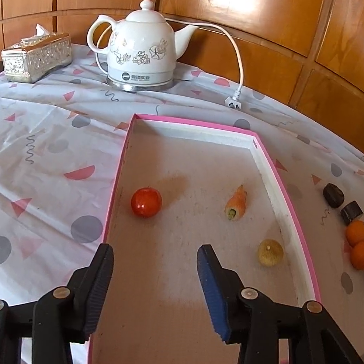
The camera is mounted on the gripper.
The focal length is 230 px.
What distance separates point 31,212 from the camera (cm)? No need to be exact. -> Approx. 19 centimetres
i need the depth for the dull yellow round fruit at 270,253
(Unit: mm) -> Approx. 194 millimetres
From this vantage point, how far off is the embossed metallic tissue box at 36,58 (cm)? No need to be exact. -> Approx. 40 centimetres
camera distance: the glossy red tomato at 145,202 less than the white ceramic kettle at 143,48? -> Yes
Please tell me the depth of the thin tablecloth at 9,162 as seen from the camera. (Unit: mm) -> Approx. 235 millimetres
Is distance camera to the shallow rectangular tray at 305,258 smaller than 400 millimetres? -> Yes
